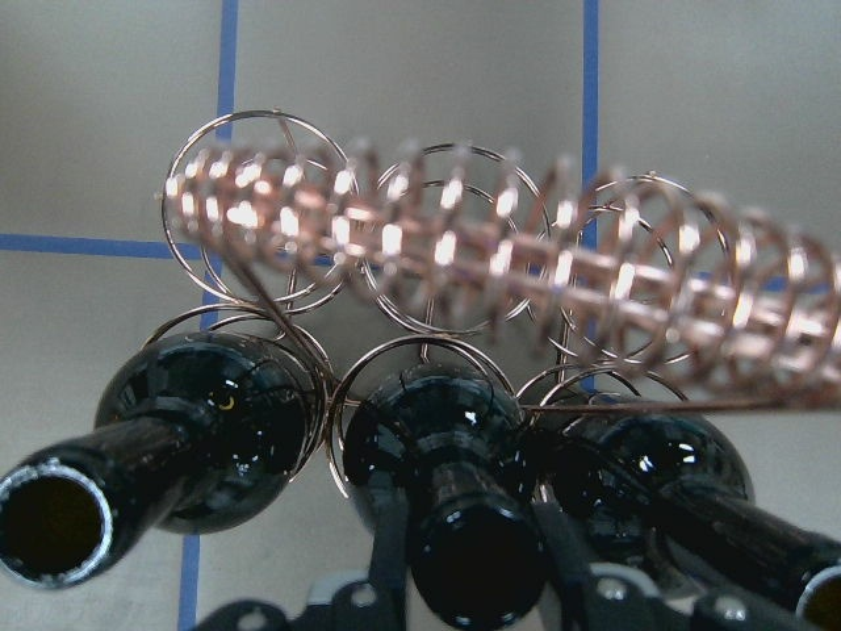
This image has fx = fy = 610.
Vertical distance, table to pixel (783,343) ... 24 cm
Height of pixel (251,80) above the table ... 0 cm
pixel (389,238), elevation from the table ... 22 cm
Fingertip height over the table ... 22 cm
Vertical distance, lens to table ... 38 cm
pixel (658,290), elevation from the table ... 21 cm
